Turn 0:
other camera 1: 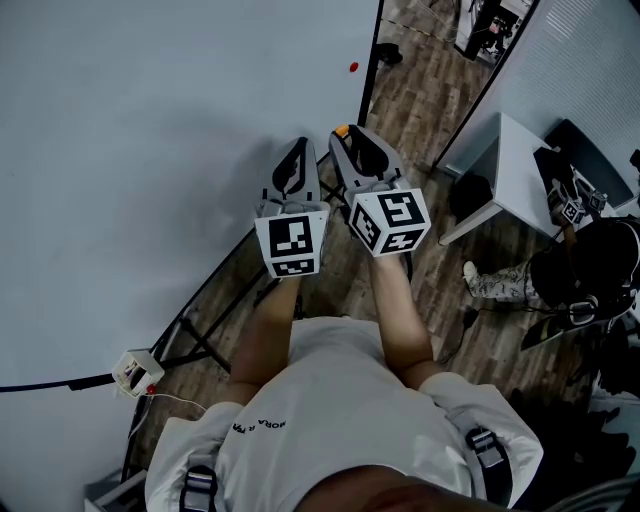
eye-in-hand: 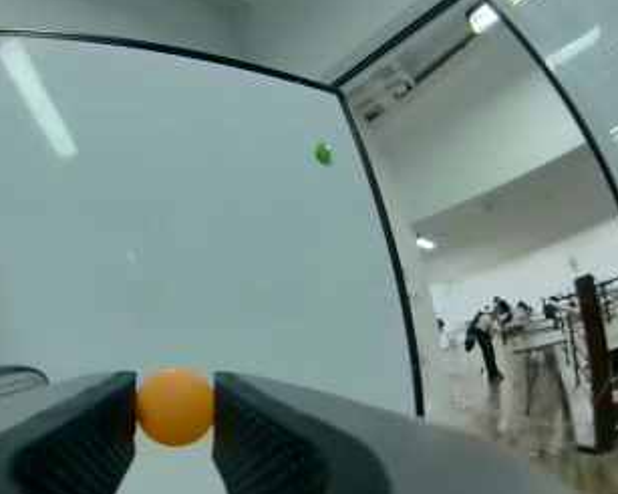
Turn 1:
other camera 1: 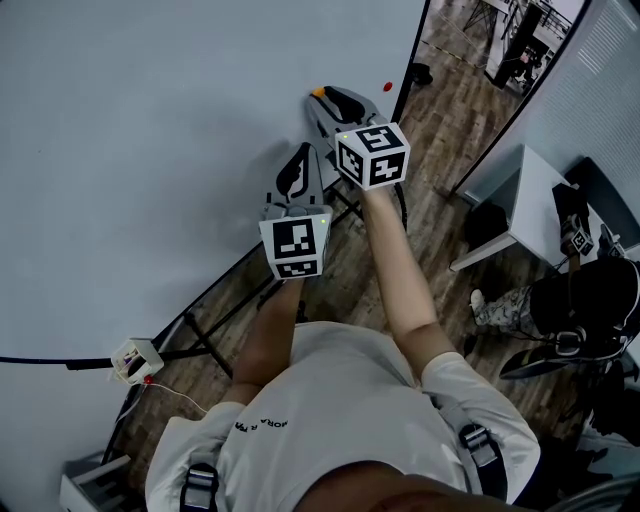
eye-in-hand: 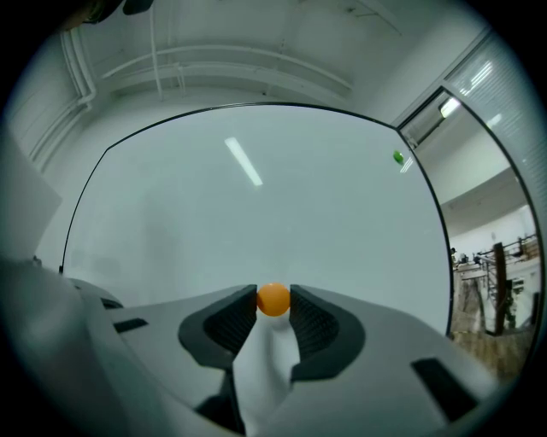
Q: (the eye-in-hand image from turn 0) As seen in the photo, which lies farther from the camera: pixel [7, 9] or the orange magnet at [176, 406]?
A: pixel [7, 9]
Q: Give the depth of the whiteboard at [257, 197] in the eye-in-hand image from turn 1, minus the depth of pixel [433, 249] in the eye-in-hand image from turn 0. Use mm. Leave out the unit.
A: -3179
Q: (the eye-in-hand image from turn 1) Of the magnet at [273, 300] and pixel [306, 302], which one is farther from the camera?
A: magnet at [273, 300]
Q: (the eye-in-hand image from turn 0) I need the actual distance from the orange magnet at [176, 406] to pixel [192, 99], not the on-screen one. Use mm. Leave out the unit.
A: 371
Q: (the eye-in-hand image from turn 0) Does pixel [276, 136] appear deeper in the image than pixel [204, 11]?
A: No.
